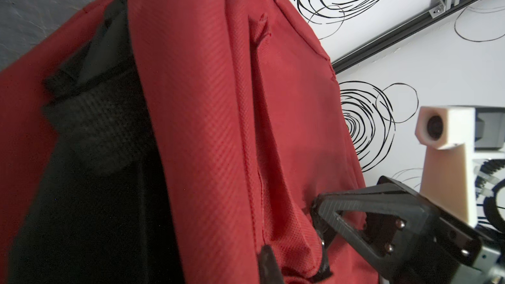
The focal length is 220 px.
For the fingertips to be even with the red fabric at pixel (187, 21), the arm must advance 0.7 centimetres.
Relative to my fingers, the red fabric at pixel (187, 21) is on my left.
From the hand camera's perspective, the red fabric at pixel (187, 21) is offset from the gripper centerline by 8.6 centimetres up.
